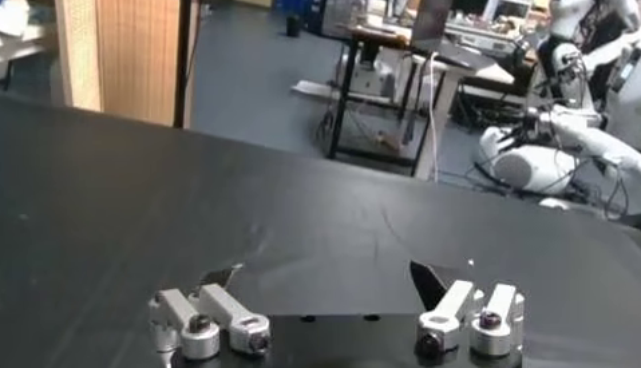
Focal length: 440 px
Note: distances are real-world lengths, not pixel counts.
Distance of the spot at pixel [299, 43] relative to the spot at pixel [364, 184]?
5.004 meters
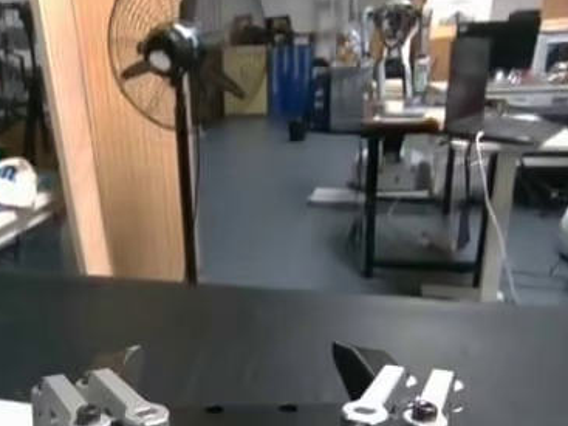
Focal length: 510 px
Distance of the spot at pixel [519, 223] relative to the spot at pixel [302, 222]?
1.278 meters
